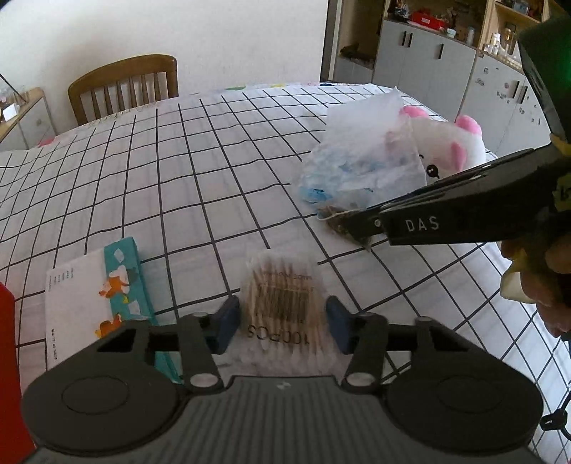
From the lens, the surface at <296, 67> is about 111.7 cm away.
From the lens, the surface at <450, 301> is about 17.6 cm away.
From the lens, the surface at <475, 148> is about 19.3 cm away.
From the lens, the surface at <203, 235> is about 20.9 cm away.
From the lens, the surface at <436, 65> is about 154.5 cm away.
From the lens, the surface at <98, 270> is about 15.2 cm away.
